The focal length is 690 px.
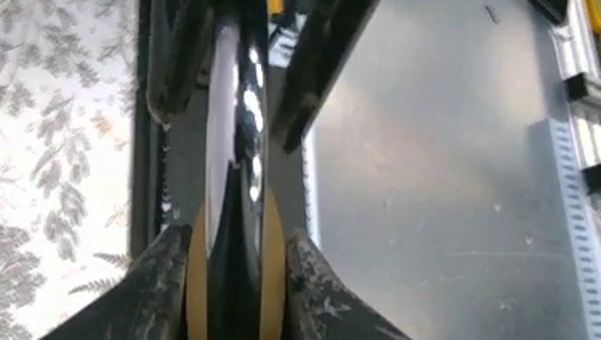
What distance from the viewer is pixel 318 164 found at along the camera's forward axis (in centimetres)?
54.9

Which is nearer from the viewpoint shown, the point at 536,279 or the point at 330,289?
the point at 330,289

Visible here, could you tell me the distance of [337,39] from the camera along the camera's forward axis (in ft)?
0.322

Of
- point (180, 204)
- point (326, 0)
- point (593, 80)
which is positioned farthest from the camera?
point (593, 80)

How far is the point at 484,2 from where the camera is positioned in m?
0.769

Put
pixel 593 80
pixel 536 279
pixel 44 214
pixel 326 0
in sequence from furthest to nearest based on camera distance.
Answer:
pixel 593 80
pixel 536 279
pixel 44 214
pixel 326 0

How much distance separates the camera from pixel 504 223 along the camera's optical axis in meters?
0.674

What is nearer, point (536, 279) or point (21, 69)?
point (21, 69)

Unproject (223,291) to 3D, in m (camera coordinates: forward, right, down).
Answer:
(0.097, -0.011, 0.017)

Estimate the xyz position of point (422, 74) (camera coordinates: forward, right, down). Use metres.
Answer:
(0.663, 0.114, -0.091)

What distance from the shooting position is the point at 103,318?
0.299 ft

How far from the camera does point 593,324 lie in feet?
2.344

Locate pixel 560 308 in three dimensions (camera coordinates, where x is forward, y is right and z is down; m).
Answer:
(0.688, 0.249, 0.133)

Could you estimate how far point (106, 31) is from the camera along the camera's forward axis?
18.38 inches

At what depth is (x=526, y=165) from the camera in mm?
725

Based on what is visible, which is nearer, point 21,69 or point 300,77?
point 300,77

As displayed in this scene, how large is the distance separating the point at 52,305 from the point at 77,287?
19mm

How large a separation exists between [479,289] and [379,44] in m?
0.237

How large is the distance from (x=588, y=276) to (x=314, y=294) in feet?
2.300

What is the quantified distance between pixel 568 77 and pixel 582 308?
0.273 m

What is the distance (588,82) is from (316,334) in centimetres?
79.2

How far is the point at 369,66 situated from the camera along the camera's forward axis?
621mm

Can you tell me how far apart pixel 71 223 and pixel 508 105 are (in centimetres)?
49.4
